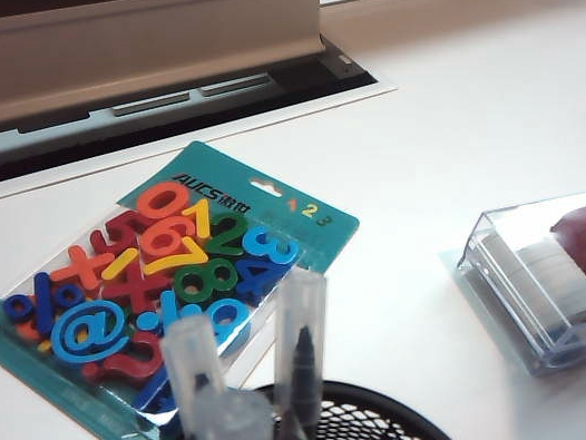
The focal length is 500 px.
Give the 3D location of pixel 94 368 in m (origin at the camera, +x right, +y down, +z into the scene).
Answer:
(-0.086, 0.064, 0.221)

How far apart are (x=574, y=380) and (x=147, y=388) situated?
20.3 cm

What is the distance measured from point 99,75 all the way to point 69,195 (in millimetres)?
126

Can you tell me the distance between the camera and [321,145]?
0.363 m

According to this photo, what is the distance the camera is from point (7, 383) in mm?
225

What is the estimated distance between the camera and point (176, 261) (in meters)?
0.264

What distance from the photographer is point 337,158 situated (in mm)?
354

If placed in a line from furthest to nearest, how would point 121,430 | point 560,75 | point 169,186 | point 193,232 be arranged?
point 560,75
point 169,186
point 193,232
point 121,430

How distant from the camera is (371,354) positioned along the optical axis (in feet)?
0.817

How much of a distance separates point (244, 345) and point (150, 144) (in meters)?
0.168

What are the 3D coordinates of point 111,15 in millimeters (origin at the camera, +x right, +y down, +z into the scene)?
(-131, -148, 372)

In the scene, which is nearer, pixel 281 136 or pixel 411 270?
pixel 411 270

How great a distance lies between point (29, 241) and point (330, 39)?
0.319 metres

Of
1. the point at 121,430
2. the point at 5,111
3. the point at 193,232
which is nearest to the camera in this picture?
the point at 121,430

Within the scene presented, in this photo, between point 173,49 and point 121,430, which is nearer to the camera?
point 121,430

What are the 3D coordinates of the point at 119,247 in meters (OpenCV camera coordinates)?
(-0.091, 0.015, 0.268)

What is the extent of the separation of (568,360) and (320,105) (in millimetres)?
247

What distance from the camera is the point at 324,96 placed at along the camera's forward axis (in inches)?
16.01

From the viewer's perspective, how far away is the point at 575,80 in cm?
45.7

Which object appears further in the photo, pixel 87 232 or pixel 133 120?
pixel 133 120

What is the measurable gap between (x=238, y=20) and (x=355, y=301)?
27.1cm

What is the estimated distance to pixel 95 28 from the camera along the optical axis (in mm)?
371

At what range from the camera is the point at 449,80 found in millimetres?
439
